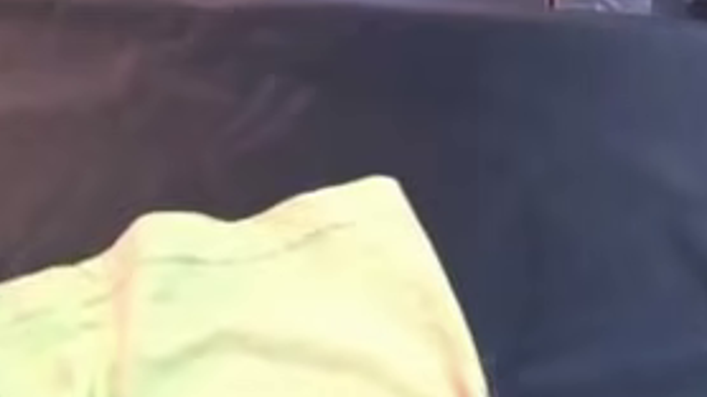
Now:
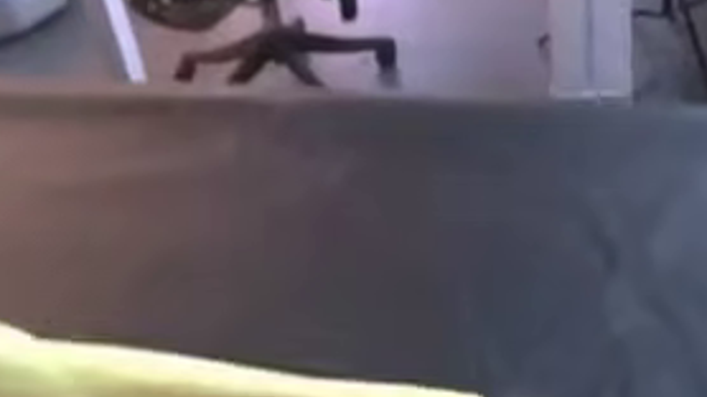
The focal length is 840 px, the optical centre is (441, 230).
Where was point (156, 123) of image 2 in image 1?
[22, 35]
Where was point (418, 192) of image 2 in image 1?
[404, 164]
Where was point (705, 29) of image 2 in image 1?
out of view
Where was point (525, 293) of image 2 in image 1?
[580, 363]
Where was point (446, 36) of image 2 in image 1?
out of view
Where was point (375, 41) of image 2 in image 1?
out of view
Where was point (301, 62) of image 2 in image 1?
out of view
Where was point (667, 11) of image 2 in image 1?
out of view
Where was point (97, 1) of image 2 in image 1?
out of view
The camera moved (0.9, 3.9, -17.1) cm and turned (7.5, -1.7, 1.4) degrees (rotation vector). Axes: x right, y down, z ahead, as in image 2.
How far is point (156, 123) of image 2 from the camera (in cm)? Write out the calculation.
Match in image 1: (22, 35)
Lens distortion: small
Corrected for the turn = (22, 35) rotated by (-7.5, 1.7, -1.4) degrees = (58, 160)
Disparity in x = 58 - 156 = -98 px
Pixels from centre = 58 - 441 = -383 px
Depth = (focal length * move right - pixels from centre * move ahead) / disparity = (840 * 0.9 - (-383) * (-17.1)) / (-98) = (756 - 6549.3) / (-98) = -5793.3 / (-98) = 59.1 cm
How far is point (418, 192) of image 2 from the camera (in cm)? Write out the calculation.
Match in image 1: (404, 164)
Lens distortion: small
Corrected for the turn = (404, 164) rotated by (-7.5, 1.7, -1.4) degrees = (429, 275)
Disparity in y = 275 - 192 = 83 px
Pixels from centre = 275 - 230 = 45 px
Depth = (focal length * move down - pixels from centre * move ahead) / disparity = (840 * 3.9 - 45 * (-17.1)) / 83 = (3276 - (-769.5)) / 83 = 4045.5 / 83 = 48.7 cm
